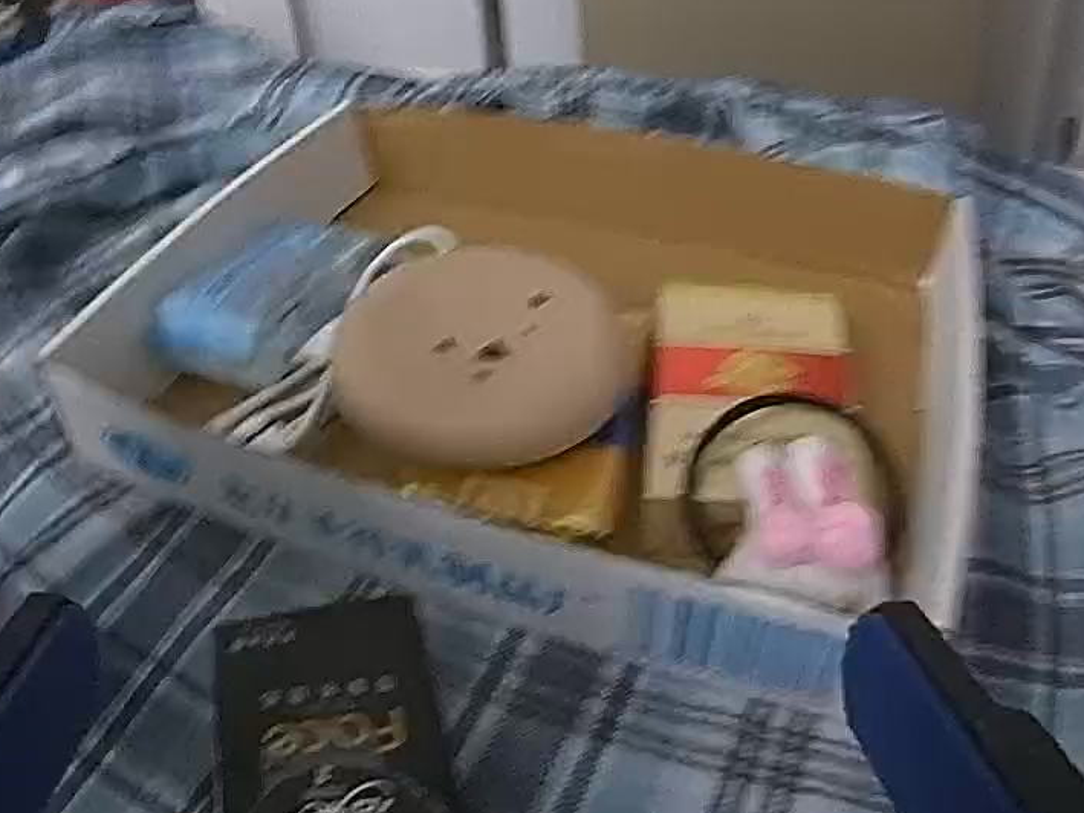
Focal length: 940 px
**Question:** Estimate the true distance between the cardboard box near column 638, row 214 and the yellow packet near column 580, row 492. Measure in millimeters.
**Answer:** 148 mm

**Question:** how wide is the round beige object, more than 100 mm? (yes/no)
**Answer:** no

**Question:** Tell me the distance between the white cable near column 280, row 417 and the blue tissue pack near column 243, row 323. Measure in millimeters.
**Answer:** 30 mm

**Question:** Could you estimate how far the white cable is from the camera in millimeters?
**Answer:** 273 mm

